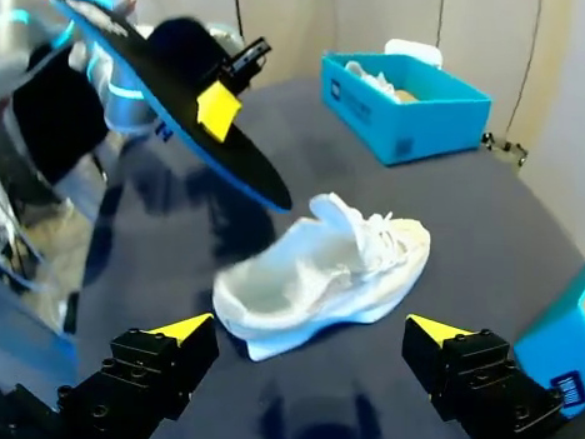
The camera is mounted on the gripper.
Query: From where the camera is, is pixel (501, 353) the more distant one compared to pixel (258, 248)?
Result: No.
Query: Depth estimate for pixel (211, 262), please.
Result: 39 centimeters.
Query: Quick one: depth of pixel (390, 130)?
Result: 45 centimeters.
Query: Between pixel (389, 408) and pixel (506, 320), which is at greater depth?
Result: Pixel (506, 320).
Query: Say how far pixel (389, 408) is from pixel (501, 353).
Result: 25 centimeters.
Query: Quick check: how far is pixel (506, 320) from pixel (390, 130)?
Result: 39 centimeters.
